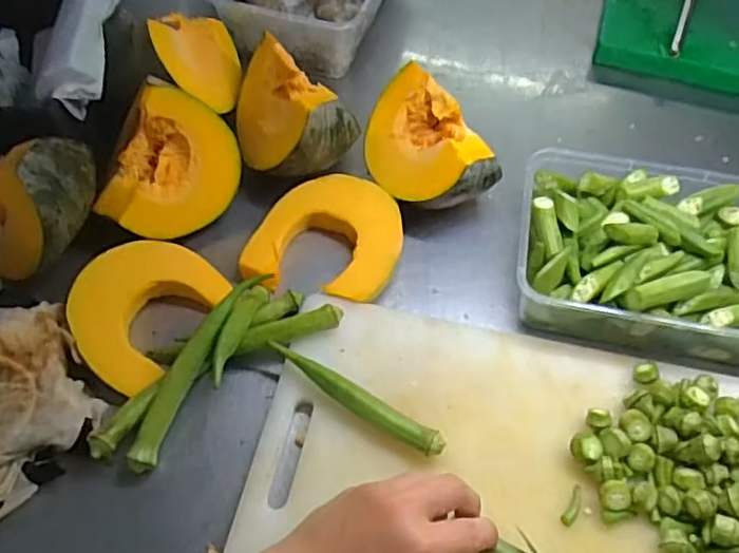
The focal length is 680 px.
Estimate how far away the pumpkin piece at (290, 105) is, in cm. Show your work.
Endpoints: (252, 55), (350, 147)
Physical span ≈ 11.3 cm
Span in pixels = √((350 − 252)² + (147 − 55)²) = 134 px
Depth = focal length × physical span ÷ span in pixels = 680 × 11.3 ÷ 134 = 57.3 cm
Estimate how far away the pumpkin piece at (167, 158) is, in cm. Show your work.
Endpoints: (204, 103), (141, 237)
Physical span ≈ 11.9 cm
Span in pixels = √((204 − 141)² + (237 − 103)²) = 148 px
Depth = focal length × physical span ÷ span in pixels = 680 × 11.9 ÷ 148 = 54.7 cm
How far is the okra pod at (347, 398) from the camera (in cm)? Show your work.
Endpoints: (271, 345), (445, 445)
Physical span ≈ 13.8 cm
Span in pixels = √((445 − 271)² + (445 − 345)²) = 201 px
Depth = focal length × physical span ÷ span in pixels = 680 × 13.8 ÷ 201 = 46.7 cm
